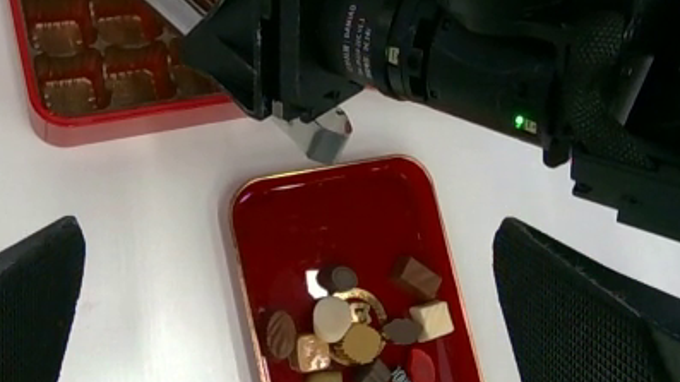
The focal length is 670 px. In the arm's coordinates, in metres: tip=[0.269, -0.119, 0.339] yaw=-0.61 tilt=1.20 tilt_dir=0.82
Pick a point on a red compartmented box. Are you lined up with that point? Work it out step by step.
Red compartmented box: pixel (105, 74)
Where the gripper would land, going straight down: (124, 318)
Offset right in the picture ≈ -0.027 m
Offset up in the picture ≈ 0.156 m
Picture right, in the arm's axes = (cos(yaw), sin(yaw)) = (cos(-0.61), sin(-0.61)) = (0.820, -0.573)
Picture up, in the arm's axes = (-sin(yaw), cos(yaw)) = (0.573, 0.820)
Move = offset right × picture right + offset up × picture up = -0.027 × (0.820, -0.573) + 0.156 × (0.573, 0.820) = (0.067, 0.143) m
Target = tip + move = (0.269, -0.119) + (0.067, 0.143) = (0.336, 0.024) m
Length of the move = √(0.067² + 0.143²) = 0.158 m
Lined up (within 0.02 m)? 0.158 ≥ 0.02, so no
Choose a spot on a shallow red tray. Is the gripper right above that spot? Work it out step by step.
Shallow red tray: pixel (363, 214)
Where the gripper would land, going straight down: (124, 318)
Offset right in the picture ≈ 0.174 m
Offset up in the picture ≈ 0.080 m
Picture right, in the arm's axes = (cos(yaw), sin(yaw)) = (cos(-0.61), sin(-0.61)) = (0.820, -0.573)
Picture up, in the arm's axes = (-sin(yaw), cos(yaw)) = (0.573, 0.820)
Move = offset right × picture right + offset up × picture up = 0.174 × (0.820, -0.573) + 0.080 × (0.573, 0.820) = (0.189, -0.034) m
Target = tip + move = (0.269, -0.119) + (0.189, -0.034) = (0.458, -0.153) m
Length of the move = √(0.189² + (-0.034)²) = 0.192 m
Lined up (within 0.02 m)? 0.192 ≥ 0.02, so no
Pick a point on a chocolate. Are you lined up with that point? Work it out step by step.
Chocolate: pixel (410, 274)
Where the gripper would land, going straight down: (124, 318)
Offset right in the picture ≈ 0.205 m
Offset up in the picture ≈ 0.033 m
Picture right, in the arm's axes = (cos(yaw), sin(yaw)) = (cos(-0.61), sin(-0.61)) = (0.820, -0.573)
Picture up, in the arm's axes = (-sin(yaw), cos(yaw)) = (0.573, 0.820)
Move = offset right × picture right + offset up × picture up = 0.205 × (0.820, -0.573) + 0.033 × (0.573, 0.820) = (0.187, -0.090) m
Target = tip + move = (0.269, -0.119) + (0.187, -0.090) = (0.456, -0.209) m
Length of the move = √(0.187² + (-0.090)²) = 0.208 m
Lined up (within 0.02 m)? 0.208 ≥ 0.02, so no
